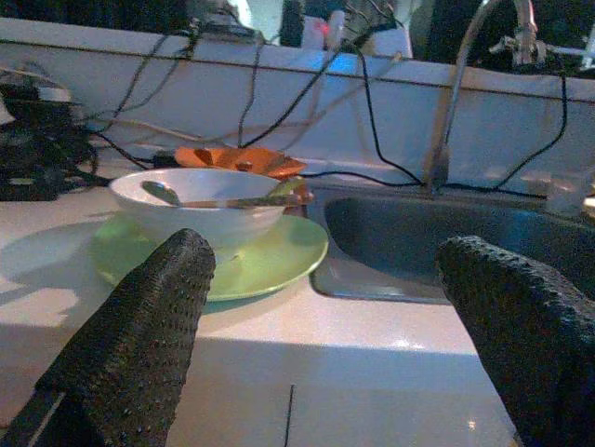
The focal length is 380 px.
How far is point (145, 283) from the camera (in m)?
0.073
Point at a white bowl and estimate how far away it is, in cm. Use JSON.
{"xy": [226, 227], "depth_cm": 29.5}
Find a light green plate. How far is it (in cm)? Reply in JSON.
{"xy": [292, 249], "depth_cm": 38.4}
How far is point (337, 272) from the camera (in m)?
0.359
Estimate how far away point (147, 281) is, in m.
0.074
